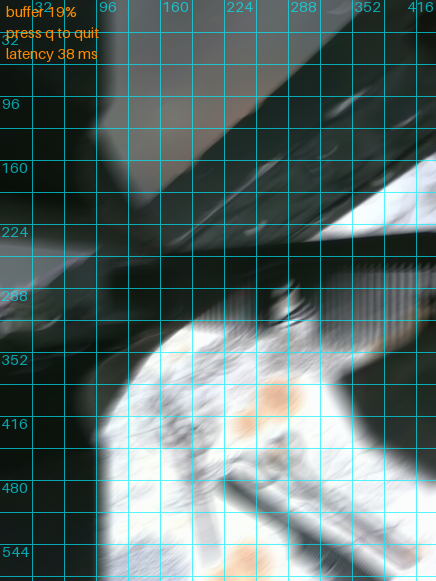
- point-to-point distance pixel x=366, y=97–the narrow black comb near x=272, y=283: 26.8 cm
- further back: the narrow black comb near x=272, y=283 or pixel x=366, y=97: pixel x=366, y=97
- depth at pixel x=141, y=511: 40.2 cm
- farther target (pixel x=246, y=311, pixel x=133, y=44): pixel x=133, y=44
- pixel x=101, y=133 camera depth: 40.4 cm
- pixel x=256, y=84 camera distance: 33.2 cm
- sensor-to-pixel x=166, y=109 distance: 37.0 cm
